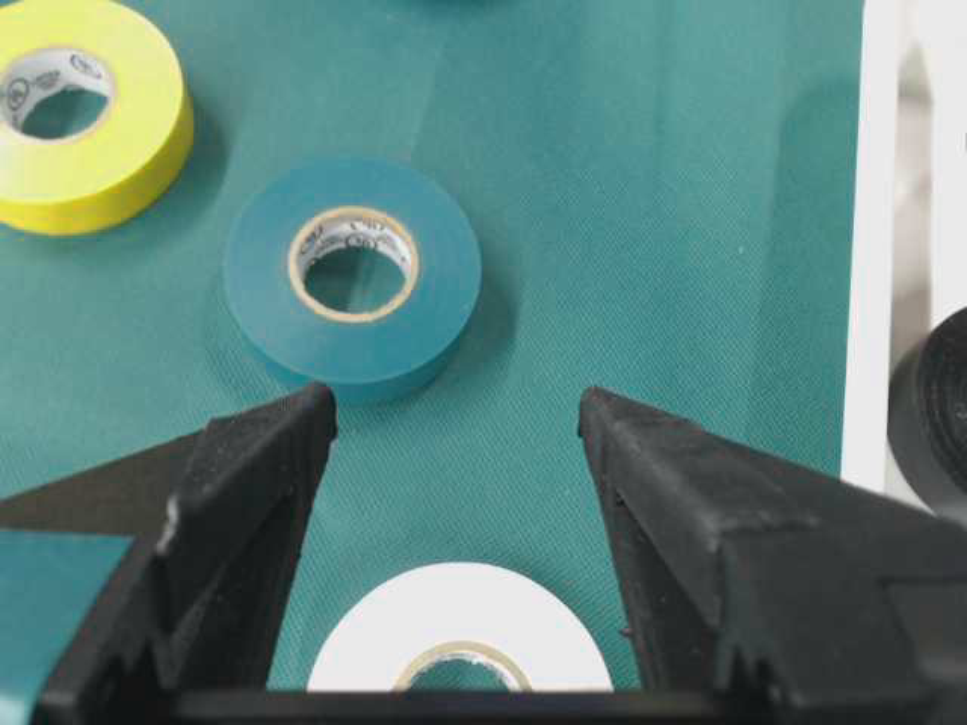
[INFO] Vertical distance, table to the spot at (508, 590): 17 mm
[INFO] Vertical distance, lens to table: 262 mm
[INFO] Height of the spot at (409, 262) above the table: 15 mm
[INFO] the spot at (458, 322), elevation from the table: 18 mm
